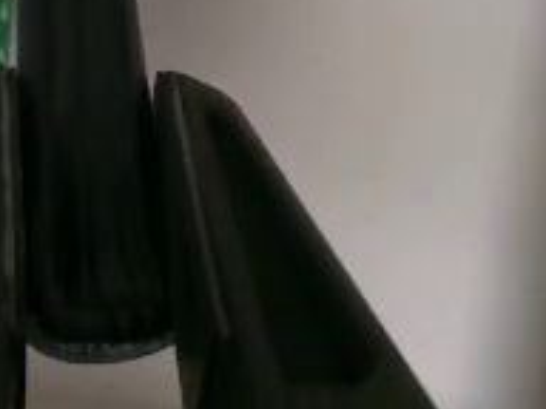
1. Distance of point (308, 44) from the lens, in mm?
371mm
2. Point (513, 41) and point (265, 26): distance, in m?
0.092m
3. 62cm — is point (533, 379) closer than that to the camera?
yes
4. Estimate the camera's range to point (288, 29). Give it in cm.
37.0cm
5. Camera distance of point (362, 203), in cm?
37.4cm
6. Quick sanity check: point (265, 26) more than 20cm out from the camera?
yes
